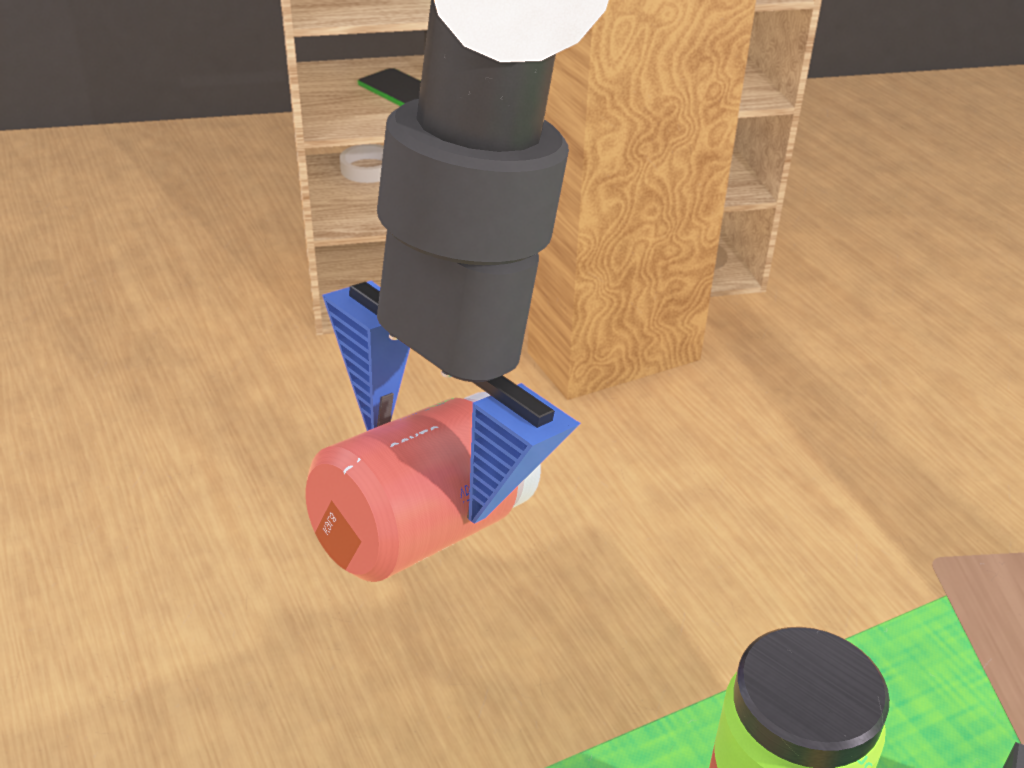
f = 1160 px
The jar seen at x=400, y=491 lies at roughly 49 centimetres from the camera.
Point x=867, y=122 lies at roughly 252 centimetres from the camera.
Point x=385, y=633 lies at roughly 139 centimetres from the camera.
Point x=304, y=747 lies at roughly 127 centimetres from the camera.
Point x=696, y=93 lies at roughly 151 centimetres from the camera.
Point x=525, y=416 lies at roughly 47 centimetres from the camera.
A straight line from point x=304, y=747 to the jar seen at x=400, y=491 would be 87 centimetres long.
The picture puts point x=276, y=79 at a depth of 245 centimetres.
